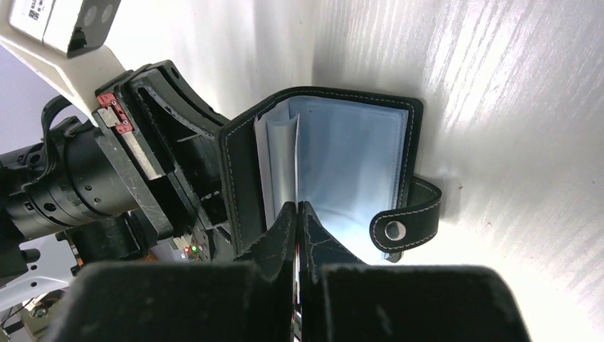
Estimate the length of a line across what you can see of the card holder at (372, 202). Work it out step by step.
Real span ≈ 10.4 cm
Edges: (220, 163), (428, 182)
Span in the image = √((428 - 220)² + (182 - 163)²) = 209 px
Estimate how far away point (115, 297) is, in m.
0.03
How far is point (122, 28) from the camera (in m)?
0.42
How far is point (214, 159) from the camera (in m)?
0.19
